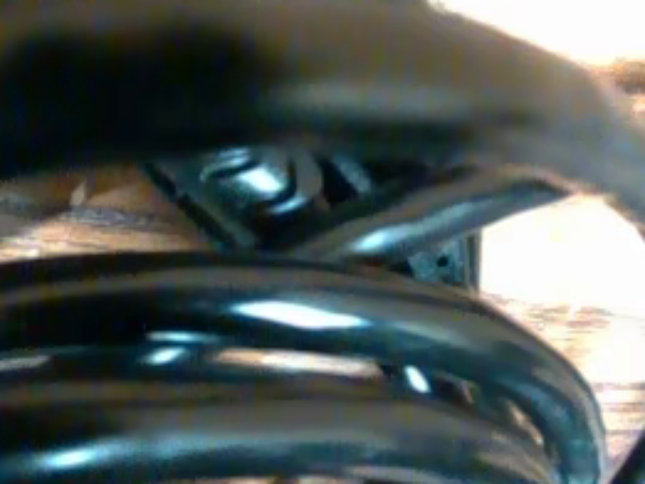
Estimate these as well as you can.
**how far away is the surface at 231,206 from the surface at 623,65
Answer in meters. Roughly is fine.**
~0.04 meters

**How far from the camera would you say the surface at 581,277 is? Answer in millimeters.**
~87 millimeters

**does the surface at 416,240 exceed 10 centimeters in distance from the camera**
no

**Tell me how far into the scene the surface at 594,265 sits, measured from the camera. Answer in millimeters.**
~86 millimeters

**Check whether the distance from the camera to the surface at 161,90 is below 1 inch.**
no

